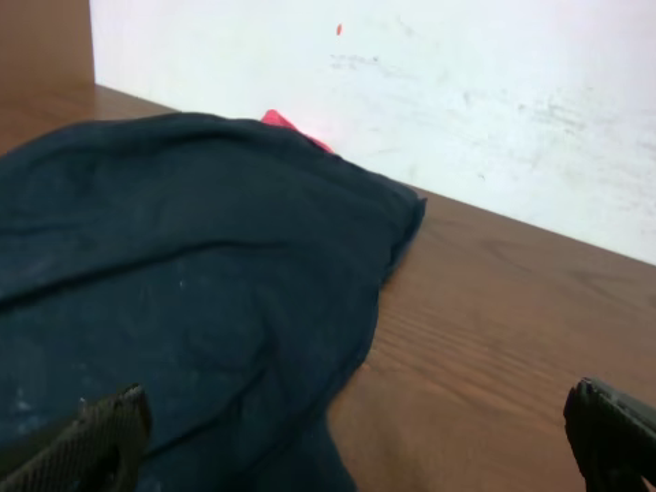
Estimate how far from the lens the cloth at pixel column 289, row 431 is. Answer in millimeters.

236

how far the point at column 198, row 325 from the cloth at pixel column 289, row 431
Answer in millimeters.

74

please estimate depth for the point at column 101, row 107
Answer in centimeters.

60.1

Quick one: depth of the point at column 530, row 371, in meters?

0.347

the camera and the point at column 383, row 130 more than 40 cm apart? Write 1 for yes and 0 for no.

1

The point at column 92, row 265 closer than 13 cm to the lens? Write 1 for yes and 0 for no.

0

